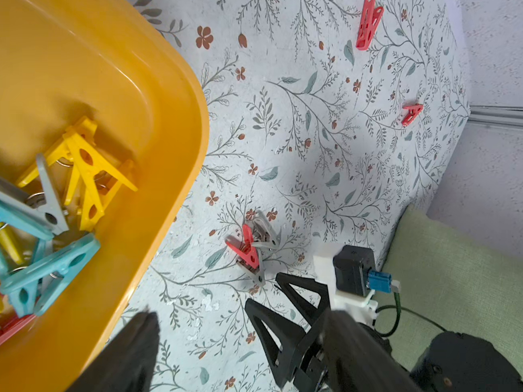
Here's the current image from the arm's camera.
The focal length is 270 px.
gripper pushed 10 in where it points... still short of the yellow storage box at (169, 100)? nope
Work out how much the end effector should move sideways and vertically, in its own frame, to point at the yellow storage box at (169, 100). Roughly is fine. left: 5 cm / up: 5 cm
